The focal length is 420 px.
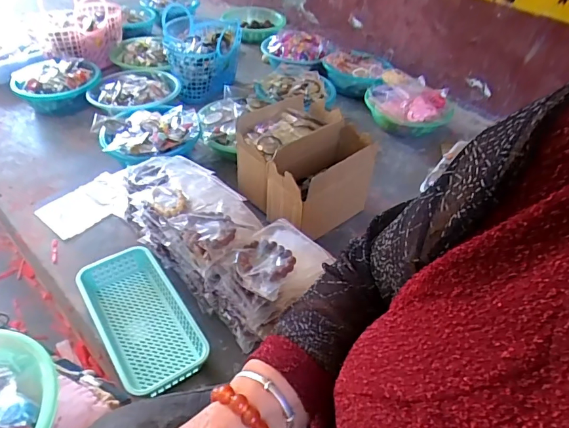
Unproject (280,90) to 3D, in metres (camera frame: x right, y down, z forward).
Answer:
(-0.010, -0.336, 1.147)

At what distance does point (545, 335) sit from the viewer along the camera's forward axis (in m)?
0.20

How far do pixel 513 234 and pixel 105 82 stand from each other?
1213 millimetres

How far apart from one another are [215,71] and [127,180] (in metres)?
0.57

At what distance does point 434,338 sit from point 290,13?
1718mm

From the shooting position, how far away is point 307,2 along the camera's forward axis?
1524 millimetres

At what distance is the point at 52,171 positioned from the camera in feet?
3.29

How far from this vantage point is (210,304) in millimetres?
730

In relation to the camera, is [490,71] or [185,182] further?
[490,71]

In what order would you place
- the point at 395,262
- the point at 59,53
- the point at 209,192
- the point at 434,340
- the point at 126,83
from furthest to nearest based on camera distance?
the point at 59,53 → the point at 126,83 → the point at 209,192 → the point at 395,262 → the point at 434,340

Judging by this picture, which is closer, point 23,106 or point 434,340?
point 434,340

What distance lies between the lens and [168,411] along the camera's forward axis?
0.43 metres

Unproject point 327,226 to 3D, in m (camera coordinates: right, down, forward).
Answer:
(0.090, 0.027, 0.881)

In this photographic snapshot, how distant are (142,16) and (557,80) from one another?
1.45 metres

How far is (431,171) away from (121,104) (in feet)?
2.64

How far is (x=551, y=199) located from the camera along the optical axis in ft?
0.69

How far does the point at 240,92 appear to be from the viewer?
1130mm

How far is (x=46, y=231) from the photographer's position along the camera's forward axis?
0.87m

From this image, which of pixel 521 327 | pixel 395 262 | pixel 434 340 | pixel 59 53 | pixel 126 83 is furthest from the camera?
pixel 59 53

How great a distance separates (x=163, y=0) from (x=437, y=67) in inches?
46.77

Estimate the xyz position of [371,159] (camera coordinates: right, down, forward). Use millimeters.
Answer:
(172, -107, 838)

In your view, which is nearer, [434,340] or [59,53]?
[434,340]

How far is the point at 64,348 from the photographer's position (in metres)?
0.88
